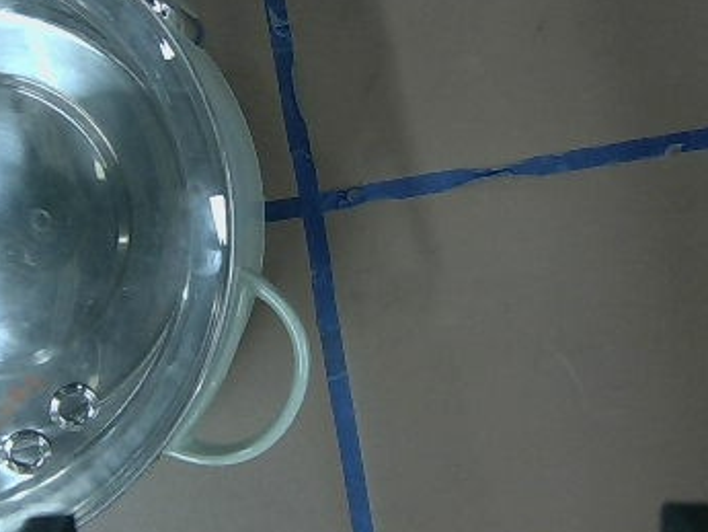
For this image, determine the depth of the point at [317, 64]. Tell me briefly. Around 46 cm.
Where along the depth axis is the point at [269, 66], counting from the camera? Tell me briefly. About 45 cm.
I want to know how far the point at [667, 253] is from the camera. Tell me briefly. Depth: 47 cm.
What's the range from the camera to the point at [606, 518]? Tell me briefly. Approximately 48 cm.
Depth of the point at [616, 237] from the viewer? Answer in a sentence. It's roughly 47 cm from the lens.
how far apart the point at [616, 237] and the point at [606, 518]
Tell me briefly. 13 cm
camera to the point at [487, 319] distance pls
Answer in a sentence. It's 47 cm away.
